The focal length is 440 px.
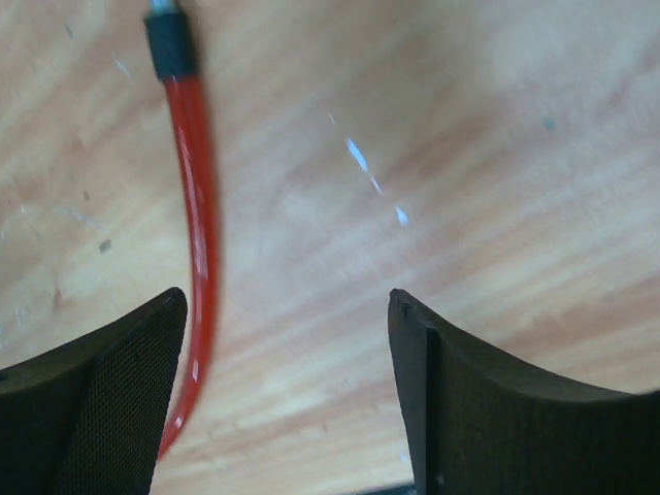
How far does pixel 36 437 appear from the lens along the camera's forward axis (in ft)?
0.213

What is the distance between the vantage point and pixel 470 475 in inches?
3.14

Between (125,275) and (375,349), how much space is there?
0.146 metres

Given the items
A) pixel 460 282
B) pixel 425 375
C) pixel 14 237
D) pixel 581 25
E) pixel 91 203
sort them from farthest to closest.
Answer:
pixel 14 237 → pixel 91 203 → pixel 460 282 → pixel 581 25 → pixel 425 375

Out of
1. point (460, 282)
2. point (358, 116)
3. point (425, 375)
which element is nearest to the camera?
point (425, 375)

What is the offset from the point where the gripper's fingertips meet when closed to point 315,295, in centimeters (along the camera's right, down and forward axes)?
(0.7, 0.5, 7.3)

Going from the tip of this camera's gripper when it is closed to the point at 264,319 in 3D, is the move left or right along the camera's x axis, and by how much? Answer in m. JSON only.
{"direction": "left", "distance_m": 0.021}

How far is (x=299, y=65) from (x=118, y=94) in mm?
89

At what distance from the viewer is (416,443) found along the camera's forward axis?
11.7 cm

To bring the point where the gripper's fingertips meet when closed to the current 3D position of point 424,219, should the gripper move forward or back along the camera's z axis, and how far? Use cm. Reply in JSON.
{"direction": "forward", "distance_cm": 4.3}

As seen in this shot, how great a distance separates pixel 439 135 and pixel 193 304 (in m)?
0.155

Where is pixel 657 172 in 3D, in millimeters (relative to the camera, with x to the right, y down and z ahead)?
(117, -27, 164)

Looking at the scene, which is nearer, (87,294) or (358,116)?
(358,116)

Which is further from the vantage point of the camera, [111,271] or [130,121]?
[111,271]

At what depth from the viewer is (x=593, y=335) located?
197mm

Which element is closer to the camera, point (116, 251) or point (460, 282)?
point (460, 282)

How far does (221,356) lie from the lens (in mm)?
256

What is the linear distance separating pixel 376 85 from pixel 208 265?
0.403 ft

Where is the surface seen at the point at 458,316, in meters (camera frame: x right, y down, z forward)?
(0.059, 0.032, 0.208)

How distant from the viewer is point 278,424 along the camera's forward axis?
0.885 ft

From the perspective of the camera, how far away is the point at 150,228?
228 millimetres

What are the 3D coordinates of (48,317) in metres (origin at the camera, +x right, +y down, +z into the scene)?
(-0.184, 0.046, 0.278)

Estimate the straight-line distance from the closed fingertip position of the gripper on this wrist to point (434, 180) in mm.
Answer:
81

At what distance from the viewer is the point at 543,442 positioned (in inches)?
2.23

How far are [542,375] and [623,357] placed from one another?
14.8 centimetres

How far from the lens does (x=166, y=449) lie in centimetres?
30.8

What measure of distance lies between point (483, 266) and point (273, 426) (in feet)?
0.532
